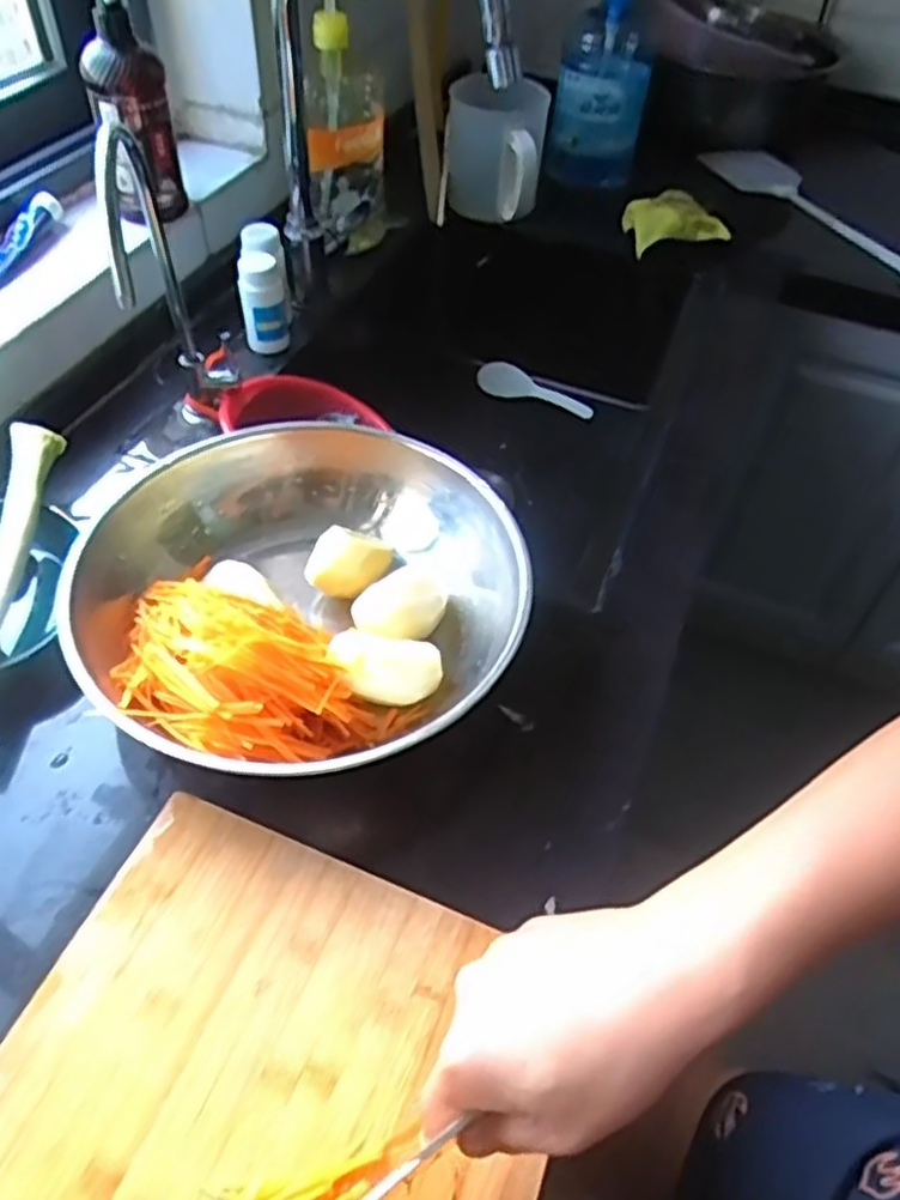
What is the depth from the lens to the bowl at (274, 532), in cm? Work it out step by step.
Edges: (57, 598), (534, 598)
Real size across the view ≈ 34.0 cm
Apparent size = 534 − 57 = 477 px
Focal length ≈ 830 px
Distance from the camera = focal length × real size ÷ apparent size = 830 × 34.0 ÷ 477 = 59.2 cm
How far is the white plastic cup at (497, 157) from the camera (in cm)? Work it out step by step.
Edges: (484, 73), (485, 224)
Real size across the view ≈ 18.4 cm
Apparent size = √((485 − 484)² + (224 − 73)²) = 151 px
Distance from the camera = focal length × real size ÷ apparent size = 830 × 18.4 ÷ 151 = 101.1 cm
